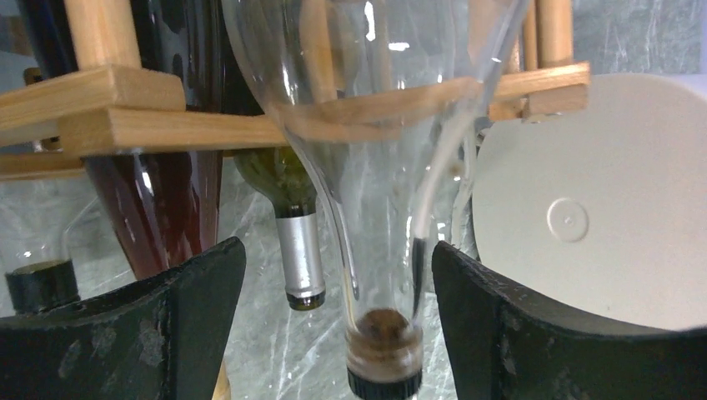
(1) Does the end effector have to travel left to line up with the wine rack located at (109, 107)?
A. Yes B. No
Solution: A.
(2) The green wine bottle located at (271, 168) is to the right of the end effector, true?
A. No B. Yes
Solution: A.
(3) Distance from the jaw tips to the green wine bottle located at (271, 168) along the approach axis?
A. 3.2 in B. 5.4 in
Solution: A.
